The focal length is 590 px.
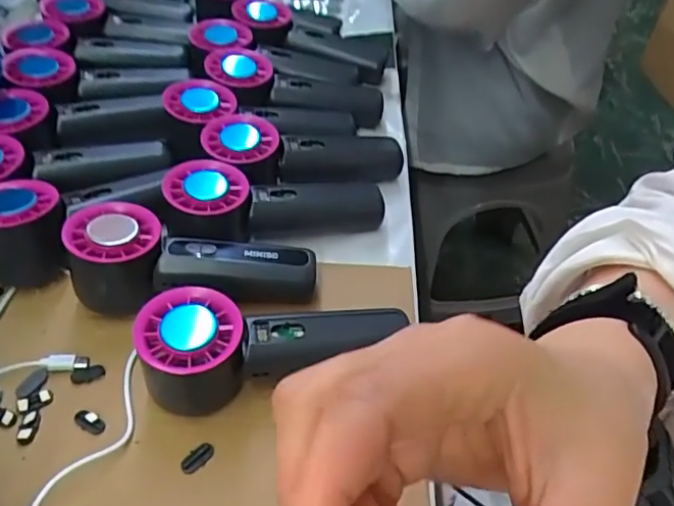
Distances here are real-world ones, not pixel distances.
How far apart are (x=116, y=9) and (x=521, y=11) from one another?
0.452 metres

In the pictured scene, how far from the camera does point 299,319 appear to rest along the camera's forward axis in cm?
34.8

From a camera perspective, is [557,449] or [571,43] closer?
[557,449]

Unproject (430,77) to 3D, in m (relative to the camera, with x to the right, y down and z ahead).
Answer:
(0.122, -0.228, 0.763)

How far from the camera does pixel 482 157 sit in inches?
33.21

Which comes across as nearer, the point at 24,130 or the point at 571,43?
the point at 24,130

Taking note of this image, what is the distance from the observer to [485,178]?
0.910 meters

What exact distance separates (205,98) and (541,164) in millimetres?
622

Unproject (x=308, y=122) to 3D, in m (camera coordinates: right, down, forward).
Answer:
(-0.024, -0.110, 0.497)

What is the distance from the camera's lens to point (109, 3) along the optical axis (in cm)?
59.2

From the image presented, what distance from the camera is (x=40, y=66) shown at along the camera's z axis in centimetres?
49.1

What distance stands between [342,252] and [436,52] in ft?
1.302

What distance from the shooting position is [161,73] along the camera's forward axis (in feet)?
1.767

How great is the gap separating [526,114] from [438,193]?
194mm

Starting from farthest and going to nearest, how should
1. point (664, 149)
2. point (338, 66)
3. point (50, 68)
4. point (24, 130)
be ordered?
point (664, 149) > point (338, 66) > point (50, 68) > point (24, 130)

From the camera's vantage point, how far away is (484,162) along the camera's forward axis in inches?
33.48

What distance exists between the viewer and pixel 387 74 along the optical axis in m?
0.594

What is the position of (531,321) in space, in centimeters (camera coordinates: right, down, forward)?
(10.5, 3.7, 31.8)

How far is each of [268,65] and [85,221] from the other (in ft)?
0.764

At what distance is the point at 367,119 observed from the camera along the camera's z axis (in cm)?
53.3

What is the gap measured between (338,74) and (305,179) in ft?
0.479

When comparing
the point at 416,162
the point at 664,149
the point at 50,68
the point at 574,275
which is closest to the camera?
the point at 574,275
